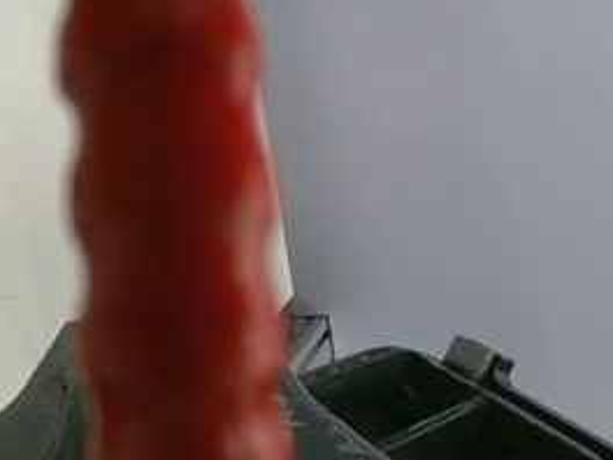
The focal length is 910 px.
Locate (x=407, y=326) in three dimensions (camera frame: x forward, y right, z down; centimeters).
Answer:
(83.3, 8.8, 8.6)

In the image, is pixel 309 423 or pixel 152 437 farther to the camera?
pixel 309 423

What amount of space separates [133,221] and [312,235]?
2.515 feet

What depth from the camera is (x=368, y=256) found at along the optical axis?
82.4 centimetres

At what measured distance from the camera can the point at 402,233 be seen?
0.811 metres

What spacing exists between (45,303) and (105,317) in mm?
382

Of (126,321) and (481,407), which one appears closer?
(126,321)

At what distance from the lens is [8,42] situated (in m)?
0.416

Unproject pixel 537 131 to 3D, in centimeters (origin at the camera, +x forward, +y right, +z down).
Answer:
(75.5, 18.2, -7.9)

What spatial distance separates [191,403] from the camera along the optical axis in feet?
0.225

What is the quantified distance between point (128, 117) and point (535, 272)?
2.453ft

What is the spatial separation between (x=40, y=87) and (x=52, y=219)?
0.219 ft

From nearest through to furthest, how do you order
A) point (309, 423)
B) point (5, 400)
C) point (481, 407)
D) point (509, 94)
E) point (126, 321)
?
point (126, 321) < point (309, 423) < point (481, 407) < point (5, 400) < point (509, 94)

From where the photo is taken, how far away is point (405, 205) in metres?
0.803

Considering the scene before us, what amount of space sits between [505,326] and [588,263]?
0.289 feet

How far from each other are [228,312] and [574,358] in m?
0.771

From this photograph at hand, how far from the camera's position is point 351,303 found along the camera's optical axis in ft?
2.760

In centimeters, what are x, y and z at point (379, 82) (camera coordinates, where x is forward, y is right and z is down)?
(77.9, 6.0, -12.5)

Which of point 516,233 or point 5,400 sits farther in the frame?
point 516,233

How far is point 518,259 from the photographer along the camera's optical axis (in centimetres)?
78.8

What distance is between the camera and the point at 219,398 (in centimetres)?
6.9

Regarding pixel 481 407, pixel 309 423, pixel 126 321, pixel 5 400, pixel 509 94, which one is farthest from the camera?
pixel 509 94

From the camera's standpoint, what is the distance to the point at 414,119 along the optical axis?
77.9cm
